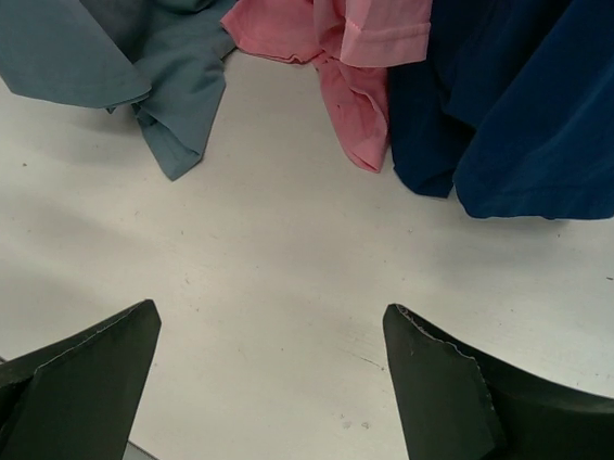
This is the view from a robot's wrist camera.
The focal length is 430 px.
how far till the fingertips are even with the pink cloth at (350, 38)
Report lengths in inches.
I'd say 8.3 inches.
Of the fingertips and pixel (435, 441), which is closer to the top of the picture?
The fingertips are closer to the top edge than pixel (435, 441).
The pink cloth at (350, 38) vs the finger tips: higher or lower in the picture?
In the picture, the pink cloth at (350, 38) appears higher than the finger tips.
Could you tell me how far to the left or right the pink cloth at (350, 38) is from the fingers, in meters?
About 0.046 meters to the right.
